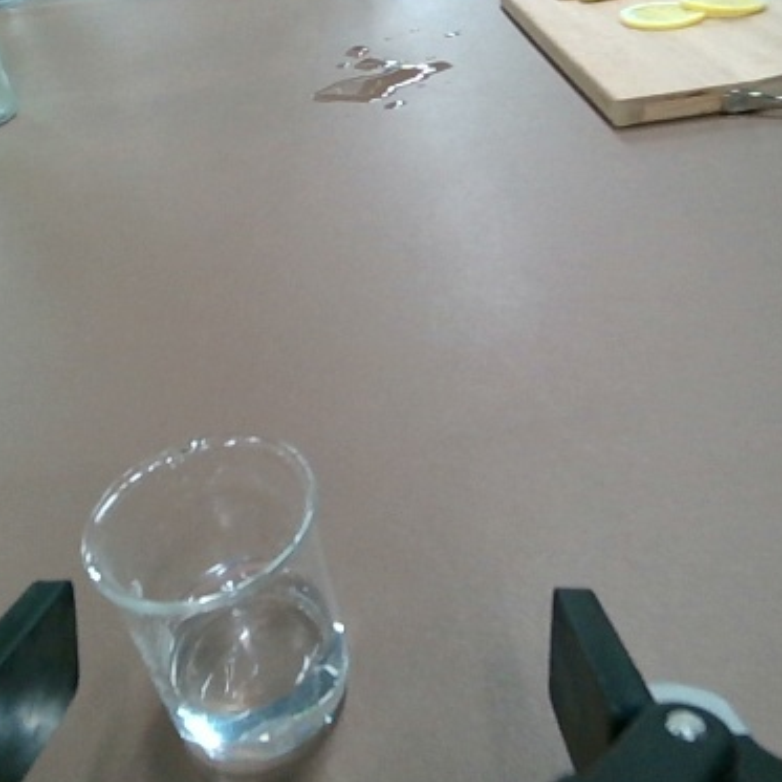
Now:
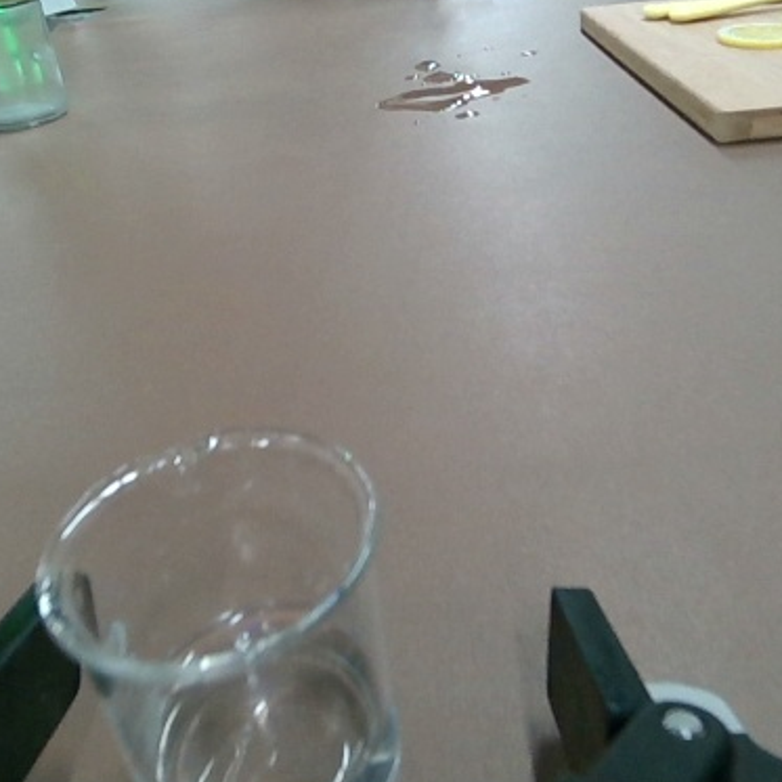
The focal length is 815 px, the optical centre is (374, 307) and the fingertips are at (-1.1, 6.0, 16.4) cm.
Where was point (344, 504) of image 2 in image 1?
[292, 481]
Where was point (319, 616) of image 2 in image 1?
[280, 563]
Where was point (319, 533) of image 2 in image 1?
[277, 503]
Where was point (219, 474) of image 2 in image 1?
[200, 468]
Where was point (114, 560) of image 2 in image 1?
[130, 536]
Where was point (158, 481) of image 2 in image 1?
[156, 476]
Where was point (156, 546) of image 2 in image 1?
[158, 523]
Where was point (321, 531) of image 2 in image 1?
[278, 502]
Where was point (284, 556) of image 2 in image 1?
[252, 522]
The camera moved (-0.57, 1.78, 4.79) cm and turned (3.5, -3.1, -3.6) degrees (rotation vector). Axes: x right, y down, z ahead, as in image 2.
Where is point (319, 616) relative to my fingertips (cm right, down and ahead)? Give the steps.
In image 1: (280, 563)
Lens distortion: small, but there's too little parallax to triangulate reliably
Depth ≈ 15.0 cm
Right of the camera = (x - centre x) × depth / focal length = (319 - 374) × 15.0 / 815 = -1.0 cm
Down from the camera = (y - centre y) × depth / focal length = (616 - 307) × 15.0 / 815 = 5.7 cm
Offset = (right, down, depth) - fingertips = (-1.0, 5.7, 15.0) - (-1.1, 6.0, 16.4) = (0.1, -0.3, -1.4) cm
Between the fingers? yes
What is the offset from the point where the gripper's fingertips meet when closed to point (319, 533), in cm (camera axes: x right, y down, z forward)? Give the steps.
In image 1: (277, 503)
Lens distortion: small
Without the rotation = (277, 503) rotated by (-3.5, 3.1, 3.6) degrees = (306, 550)
Shift in y = 550 - 533 = 17 px
Pixels from centre = 550 - 307 = 243 px
Depth = (focal length × move down - pixels from centre × move ahead) / shift = (815 × 1.78 - 243 × 4.79) / 17 = (1450.7 - 1163.97) / 17 = 286.73 / 17 = 16.9 cm
Right of the camera = (x - centre x) × depth / focal length = (319 - 374) × 16.9 / 815 = -1.1 cm
Down from the camera = (y - centre y) × depth / focal length = (533 - 307) × 16.9 / 815 = 4.7 cm
Offset = (right, down, depth) - fingertips = (-1.1, 4.7, 16.9) - (-1.1, 6.0, 16.4) = (0.0, -1.3, 0.5) cm
Between the fingers? maybe
